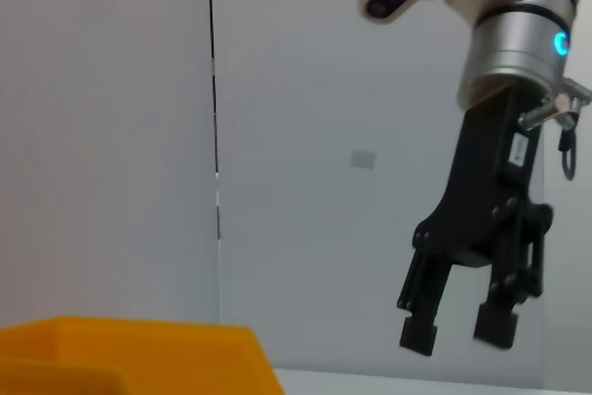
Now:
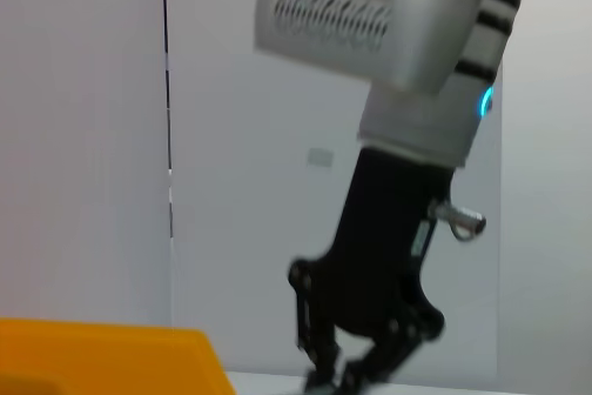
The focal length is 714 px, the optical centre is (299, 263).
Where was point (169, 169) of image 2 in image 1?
[216, 173]
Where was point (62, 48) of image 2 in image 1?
[116, 60]
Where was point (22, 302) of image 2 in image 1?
[81, 301]
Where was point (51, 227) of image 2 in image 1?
[106, 230]
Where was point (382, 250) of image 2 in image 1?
moved
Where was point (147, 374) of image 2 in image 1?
[198, 368]
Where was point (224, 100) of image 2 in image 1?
[269, 105]
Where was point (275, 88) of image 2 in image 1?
[318, 93]
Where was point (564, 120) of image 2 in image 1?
out of view
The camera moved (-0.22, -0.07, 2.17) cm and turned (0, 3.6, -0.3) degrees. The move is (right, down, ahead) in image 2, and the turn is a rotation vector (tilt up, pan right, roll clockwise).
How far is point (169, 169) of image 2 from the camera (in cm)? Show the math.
Match in image 1: (216, 173)
Lens distortion: small
Corrected for the turn = (216, 173) rotated by (0, -3.6, 0.3) degrees = (171, 172)
Disparity in y = 172 − 169 = 3 px, too small to triangulate
Depth ≈ 87.0 cm
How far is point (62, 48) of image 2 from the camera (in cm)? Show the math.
Match in image 1: (116, 60)
Lens distortion: small
Corrected for the turn = (116, 60) rotated by (0, -3.6, 0.3) degrees = (68, 55)
Disparity in y = 55 − 48 = 7 px, too small to triangulate
Depth ≈ 68.9 cm
